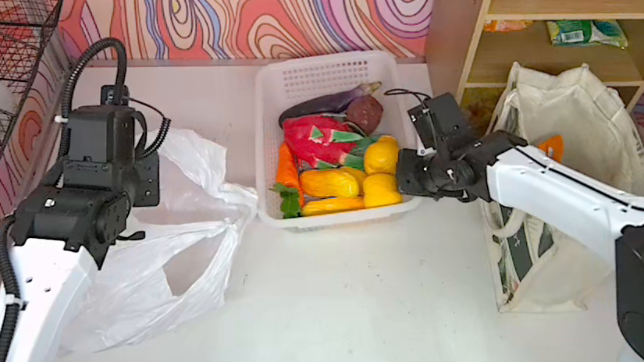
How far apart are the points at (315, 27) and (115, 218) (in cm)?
76.8
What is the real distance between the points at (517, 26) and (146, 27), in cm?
74.5
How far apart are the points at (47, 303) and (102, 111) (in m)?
0.191
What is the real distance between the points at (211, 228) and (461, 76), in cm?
48.1
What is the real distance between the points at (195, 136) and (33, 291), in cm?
38.7
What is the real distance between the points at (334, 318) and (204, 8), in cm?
66.5
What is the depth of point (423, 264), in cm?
94.3
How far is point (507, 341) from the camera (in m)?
0.877
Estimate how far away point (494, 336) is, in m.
0.870
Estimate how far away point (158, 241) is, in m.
0.713
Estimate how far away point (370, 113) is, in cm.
105.1
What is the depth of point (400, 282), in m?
0.920
